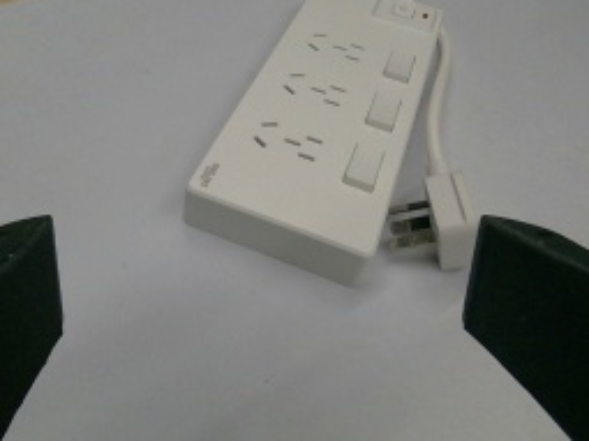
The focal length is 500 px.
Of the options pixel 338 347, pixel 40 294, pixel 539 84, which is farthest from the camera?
pixel 539 84

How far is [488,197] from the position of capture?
0.901 ft

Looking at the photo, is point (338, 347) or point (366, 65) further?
point (366, 65)

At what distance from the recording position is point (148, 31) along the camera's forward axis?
1.063 ft

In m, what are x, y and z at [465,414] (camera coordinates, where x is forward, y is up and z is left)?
(0.201, -0.076, -0.066)

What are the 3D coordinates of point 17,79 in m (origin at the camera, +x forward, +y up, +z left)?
(0.275, 0.082, 0.161)

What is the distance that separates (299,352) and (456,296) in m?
0.079

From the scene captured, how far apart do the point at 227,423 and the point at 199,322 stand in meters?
0.043

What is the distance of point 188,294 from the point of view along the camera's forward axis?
21.1 centimetres

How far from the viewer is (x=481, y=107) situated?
323 mm

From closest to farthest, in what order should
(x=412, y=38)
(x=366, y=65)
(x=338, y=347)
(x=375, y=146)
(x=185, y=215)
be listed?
(x=338, y=347)
(x=185, y=215)
(x=375, y=146)
(x=366, y=65)
(x=412, y=38)

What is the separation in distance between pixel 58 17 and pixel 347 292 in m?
0.261

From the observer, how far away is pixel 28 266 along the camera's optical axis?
0.083m

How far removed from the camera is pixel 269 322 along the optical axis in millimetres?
210

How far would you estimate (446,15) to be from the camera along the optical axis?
1.269ft

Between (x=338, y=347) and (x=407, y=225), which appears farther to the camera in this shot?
(x=407, y=225)

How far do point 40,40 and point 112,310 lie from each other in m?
0.201

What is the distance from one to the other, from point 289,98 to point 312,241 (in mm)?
88

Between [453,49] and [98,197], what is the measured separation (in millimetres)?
259

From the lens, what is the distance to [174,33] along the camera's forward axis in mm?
326

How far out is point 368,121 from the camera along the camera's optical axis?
259 mm

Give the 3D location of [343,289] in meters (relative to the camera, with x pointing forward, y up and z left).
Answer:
(0.226, -0.031, -0.021)

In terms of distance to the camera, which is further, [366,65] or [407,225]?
[366,65]
